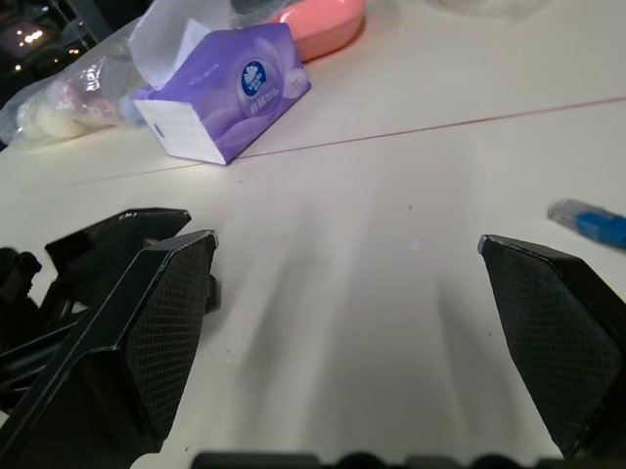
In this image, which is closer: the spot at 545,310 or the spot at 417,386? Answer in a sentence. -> In the comparison between the spot at 545,310 and the spot at 417,386, the closer to the camera is the spot at 545,310.
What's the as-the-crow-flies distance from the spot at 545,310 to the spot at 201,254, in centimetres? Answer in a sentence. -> The spot at 545,310 and the spot at 201,254 are 7.4 centimetres apart.
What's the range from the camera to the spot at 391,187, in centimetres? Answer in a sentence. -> Looking through the camera, the spot at 391,187 is about 22.7 centimetres away.
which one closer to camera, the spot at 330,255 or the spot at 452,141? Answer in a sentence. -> Between the spot at 330,255 and the spot at 452,141, the one that comes first in depth is the spot at 330,255.
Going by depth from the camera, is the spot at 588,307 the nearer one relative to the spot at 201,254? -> Yes
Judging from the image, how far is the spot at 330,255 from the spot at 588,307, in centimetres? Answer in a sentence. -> The spot at 330,255 and the spot at 588,307 sit about 14.6 centimetres from each other.
